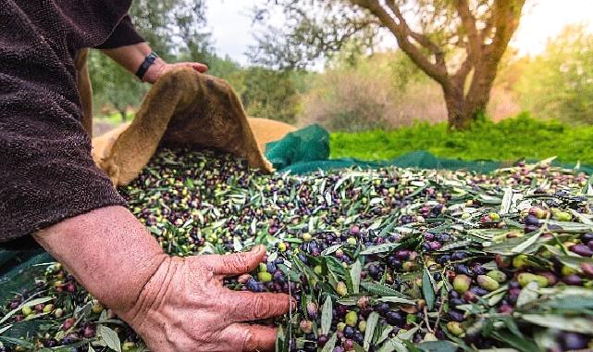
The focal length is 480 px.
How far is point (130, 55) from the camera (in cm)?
156.4
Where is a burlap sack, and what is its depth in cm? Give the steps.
Location: (185, 126)
Edges: (92, 141), (290, 126)
Size in pixels = sqrt((290 - 92)^2 + (141 - 126)^2) = 199 px
Real size: about 62.0 cm
Distance = focal length * real size / size in pixels = 480 * 62.0 / 199 = 149.5 cm
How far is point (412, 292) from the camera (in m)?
0.834
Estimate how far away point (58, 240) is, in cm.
81.3
